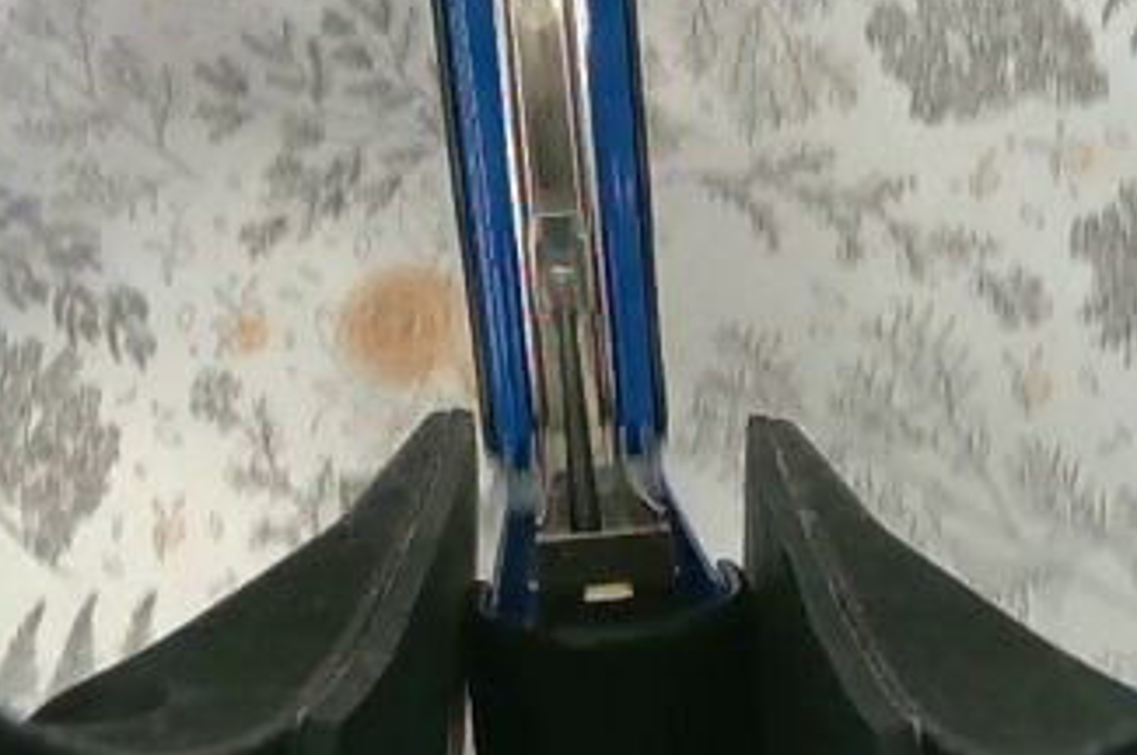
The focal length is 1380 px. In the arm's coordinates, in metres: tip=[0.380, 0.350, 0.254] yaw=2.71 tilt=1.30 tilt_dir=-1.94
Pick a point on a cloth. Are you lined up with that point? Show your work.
Cloth: at (1040, 207)
Where the gripper would land if it went straight down: (621, 450)
Offset right in the picture ≈ 0.071 m
Offset up in the picture ≈ 0.138 m
Picture right, in the arm's axes = (cos(yaw), sin(yaw)) = (cos(2.71), sin(2.71)) = (-0.908, 0.418)
Picture up, in the arm's axes = (-sin(yaw), cos(yaw)) = (-0.418, -0.908)
Move = offset right × picture right + offset up × picture up = 0.071 × (-0.908, 0.418) + 0.138 × (-0.418, -0.908) = (-0.122, -0.096) m
New position = tip + move = (0.380, 0.350) + (-0.122, -0.096) = (0.258, 0.254) m
Length of the move = √((-0.122)² + (-0.096)²) = 0.155 m
Lined up (within 0.02 m)? 0.155 ≥ 0.02, so no
